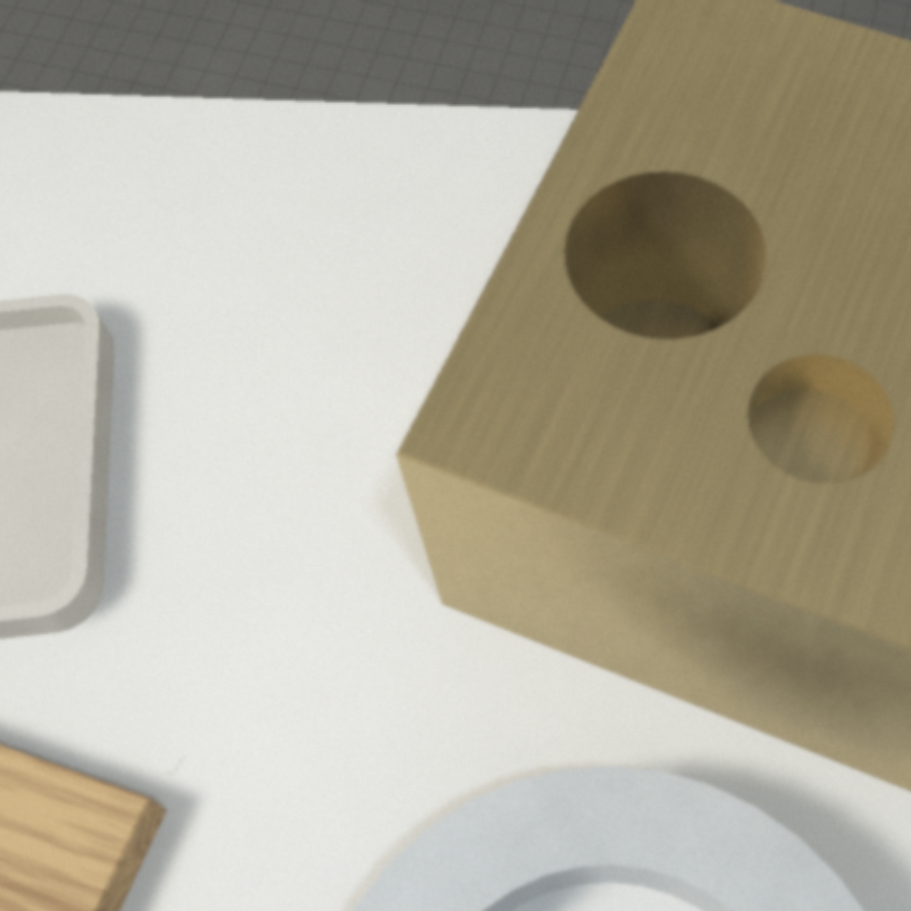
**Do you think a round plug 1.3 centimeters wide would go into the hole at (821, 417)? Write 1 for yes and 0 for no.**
1

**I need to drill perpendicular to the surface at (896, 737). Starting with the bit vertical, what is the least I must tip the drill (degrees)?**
90

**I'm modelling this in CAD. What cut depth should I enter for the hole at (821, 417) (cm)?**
1.3

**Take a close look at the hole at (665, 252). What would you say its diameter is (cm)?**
3.9

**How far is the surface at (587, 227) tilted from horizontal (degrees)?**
90

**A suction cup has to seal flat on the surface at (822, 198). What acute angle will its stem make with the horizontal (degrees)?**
90

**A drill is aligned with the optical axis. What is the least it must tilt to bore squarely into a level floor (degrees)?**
27

